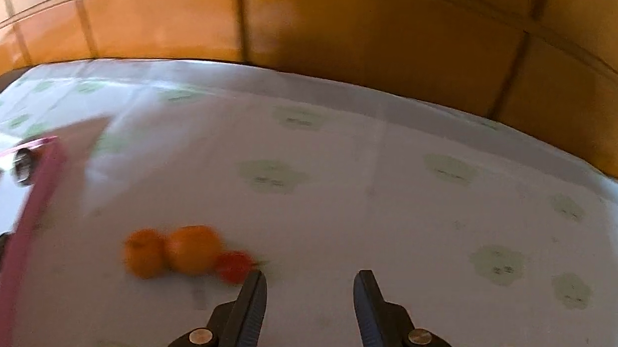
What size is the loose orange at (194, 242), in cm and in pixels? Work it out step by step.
Real size: about 3.7 cm
Edge pixels: (192, 225), (198, 275)
Apparent size = sqrt((198 - 192)^2 + (275 - 225)^2) = 50 px
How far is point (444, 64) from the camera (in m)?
0.353
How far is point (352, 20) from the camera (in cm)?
34.8
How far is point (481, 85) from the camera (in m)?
0.355
